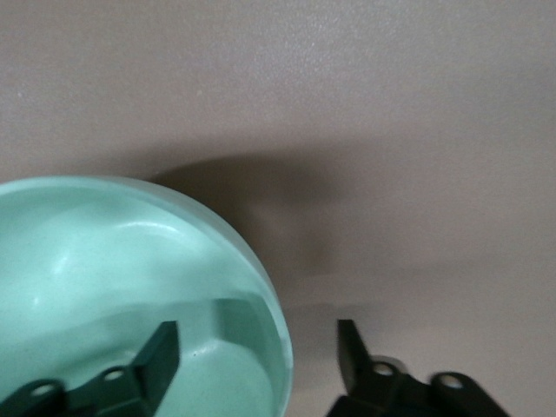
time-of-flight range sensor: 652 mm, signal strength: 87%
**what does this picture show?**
it shows a robot gripper's black fingers over a pale green bowl on a plain, greyish surface.

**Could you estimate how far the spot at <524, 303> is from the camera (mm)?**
162 millimeters.

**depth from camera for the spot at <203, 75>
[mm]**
134 millimeters.

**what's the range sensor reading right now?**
652 mm

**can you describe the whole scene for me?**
a shiny mint-green bowl sits on a plain greyish-beige surface, cut off by the left and bottom edges of the photo. two black gripper fingers reach in from the bottom, one of them over the bowl. the bowl casts a soft dark shadow on the surface.

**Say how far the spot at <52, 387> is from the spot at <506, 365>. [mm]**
202 millimeters.

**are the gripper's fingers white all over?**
no, they're black

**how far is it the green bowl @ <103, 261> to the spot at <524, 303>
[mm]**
203 millimeters.

